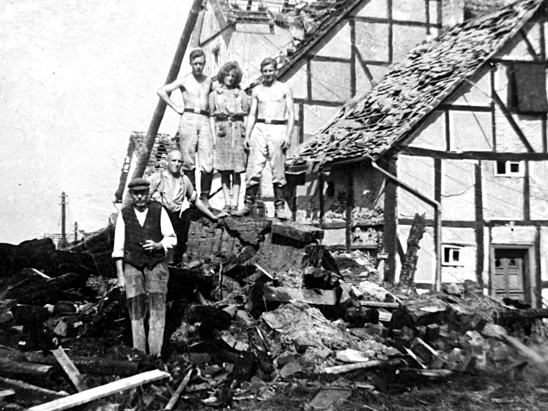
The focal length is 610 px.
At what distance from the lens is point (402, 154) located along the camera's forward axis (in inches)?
457

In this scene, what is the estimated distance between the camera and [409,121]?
11622 millimetres

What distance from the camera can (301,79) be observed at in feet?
47.7

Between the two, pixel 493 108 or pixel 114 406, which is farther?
pixel 493 108

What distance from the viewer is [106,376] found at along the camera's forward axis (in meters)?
5.09

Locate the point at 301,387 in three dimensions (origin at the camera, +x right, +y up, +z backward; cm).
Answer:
(24, -166, -563)

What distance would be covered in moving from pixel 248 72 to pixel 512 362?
1000cm

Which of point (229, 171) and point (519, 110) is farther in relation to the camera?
point (519, 110)

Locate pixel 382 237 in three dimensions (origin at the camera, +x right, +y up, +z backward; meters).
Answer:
(2.06, -0.62, -11.91)

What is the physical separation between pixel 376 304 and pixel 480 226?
467 cm

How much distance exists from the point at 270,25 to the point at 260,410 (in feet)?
38.6

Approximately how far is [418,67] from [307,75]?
2515mm

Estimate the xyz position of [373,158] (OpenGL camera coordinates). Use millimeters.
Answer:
(1830, 872, -11501)

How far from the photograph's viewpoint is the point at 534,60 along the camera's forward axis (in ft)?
37.5

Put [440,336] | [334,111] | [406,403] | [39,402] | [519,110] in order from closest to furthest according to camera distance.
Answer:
[39,402]
[406,403]
[440,336]
[519,110]
[334,111]

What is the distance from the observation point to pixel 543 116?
37.4ft

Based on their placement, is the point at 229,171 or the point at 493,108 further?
the point at 493,108

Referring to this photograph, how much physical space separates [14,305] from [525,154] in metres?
9.11

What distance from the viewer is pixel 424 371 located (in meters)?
6.22

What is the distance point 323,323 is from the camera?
680 centimetres

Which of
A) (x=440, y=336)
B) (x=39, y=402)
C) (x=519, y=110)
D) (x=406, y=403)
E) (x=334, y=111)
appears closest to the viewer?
(x=39, y=402)

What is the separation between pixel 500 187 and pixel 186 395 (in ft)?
26.0

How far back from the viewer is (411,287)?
10095 mm
